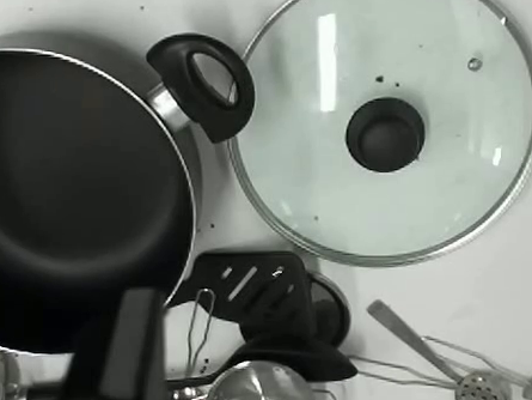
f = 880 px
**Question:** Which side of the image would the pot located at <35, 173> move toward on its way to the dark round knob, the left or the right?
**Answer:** right

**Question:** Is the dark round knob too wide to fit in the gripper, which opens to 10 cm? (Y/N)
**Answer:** N

